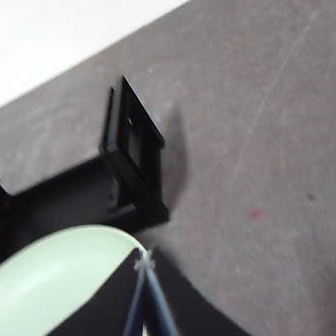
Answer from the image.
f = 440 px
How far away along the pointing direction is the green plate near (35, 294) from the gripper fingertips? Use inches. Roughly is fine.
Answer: 6 in forward.
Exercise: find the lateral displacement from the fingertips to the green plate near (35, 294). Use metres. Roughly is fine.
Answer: 0.08 m left, approximately.
